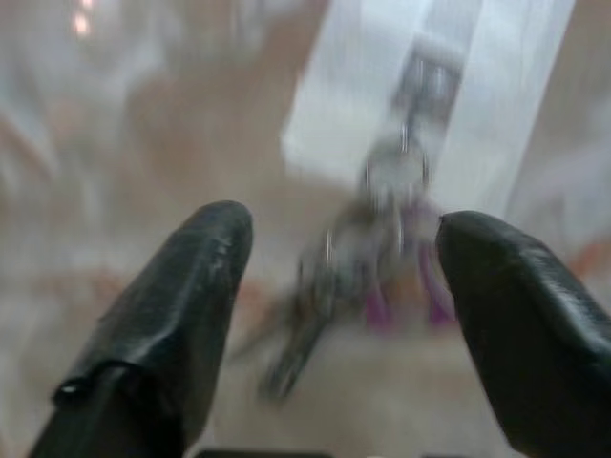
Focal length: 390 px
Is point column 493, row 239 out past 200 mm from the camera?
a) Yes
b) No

b

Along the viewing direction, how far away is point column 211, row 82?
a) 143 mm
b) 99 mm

a

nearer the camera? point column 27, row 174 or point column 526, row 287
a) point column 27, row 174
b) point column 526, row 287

b

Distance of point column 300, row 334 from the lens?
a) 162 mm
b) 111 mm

a

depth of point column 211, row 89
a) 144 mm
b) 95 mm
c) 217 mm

a

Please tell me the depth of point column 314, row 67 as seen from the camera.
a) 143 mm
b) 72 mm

a

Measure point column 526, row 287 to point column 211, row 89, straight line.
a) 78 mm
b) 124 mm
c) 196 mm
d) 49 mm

b

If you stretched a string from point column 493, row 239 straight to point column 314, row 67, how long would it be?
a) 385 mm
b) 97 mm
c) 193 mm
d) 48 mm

b

